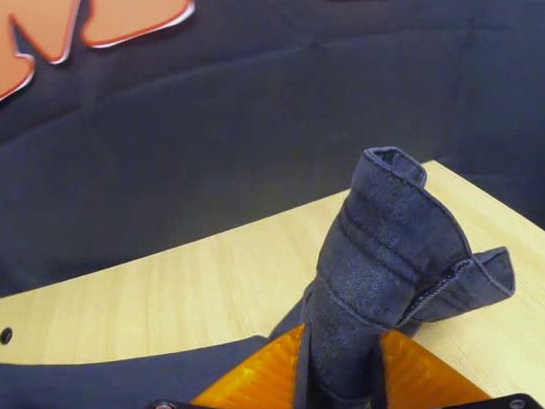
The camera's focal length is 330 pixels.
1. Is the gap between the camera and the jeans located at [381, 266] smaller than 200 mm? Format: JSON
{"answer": true}
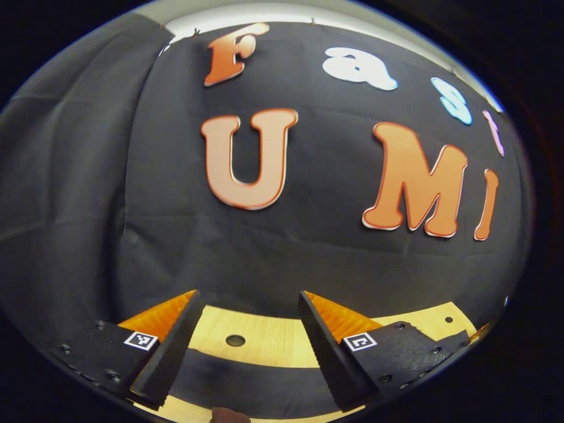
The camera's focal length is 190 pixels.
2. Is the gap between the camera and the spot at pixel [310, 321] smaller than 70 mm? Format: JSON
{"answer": false}
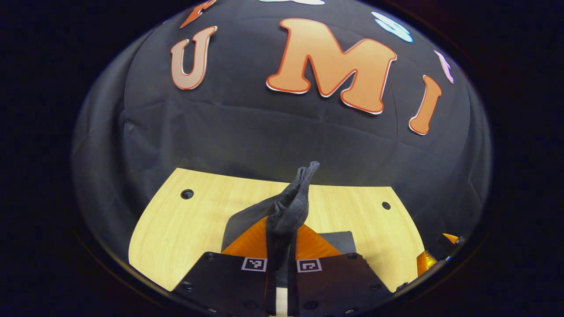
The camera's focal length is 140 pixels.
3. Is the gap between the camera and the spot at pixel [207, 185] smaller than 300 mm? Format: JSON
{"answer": false}
